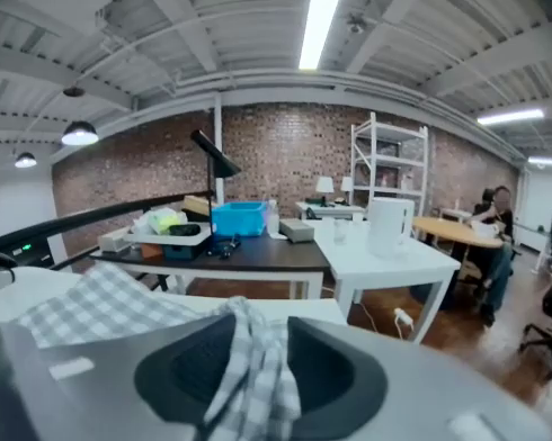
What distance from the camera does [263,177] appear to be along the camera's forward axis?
9.022 feet

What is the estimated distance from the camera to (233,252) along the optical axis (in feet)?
2.336

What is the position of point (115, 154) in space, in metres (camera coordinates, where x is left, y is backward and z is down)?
(3.378, -2.646, -1.518)

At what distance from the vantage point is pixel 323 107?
2538 mm

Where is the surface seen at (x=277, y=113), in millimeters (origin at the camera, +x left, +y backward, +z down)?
(-55, -2561, -1749)

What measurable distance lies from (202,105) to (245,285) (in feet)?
9.636

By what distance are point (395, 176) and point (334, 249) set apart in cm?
288.8

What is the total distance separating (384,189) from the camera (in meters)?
2.182

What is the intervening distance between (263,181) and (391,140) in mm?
2285

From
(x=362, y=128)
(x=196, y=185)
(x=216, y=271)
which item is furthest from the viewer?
(x=196, y=185)

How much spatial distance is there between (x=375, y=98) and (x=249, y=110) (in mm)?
2161

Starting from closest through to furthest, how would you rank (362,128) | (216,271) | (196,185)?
(216,271), (362,128), (196,185)

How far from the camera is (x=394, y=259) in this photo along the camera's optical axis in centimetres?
61.6

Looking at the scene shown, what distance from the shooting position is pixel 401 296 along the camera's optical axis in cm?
148.6

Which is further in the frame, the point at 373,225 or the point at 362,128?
the point at 362,128

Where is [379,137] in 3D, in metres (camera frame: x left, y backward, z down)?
(-1.703, -2.502, -1.373)

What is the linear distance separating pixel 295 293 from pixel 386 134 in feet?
8.485

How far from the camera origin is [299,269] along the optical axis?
59.7 cm

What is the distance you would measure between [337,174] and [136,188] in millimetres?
3802

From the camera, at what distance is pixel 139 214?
2890mm

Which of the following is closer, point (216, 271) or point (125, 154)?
point (216, 271)

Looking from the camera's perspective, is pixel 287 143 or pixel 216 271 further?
pixel 287 143

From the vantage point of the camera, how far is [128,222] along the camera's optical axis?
9.594ft
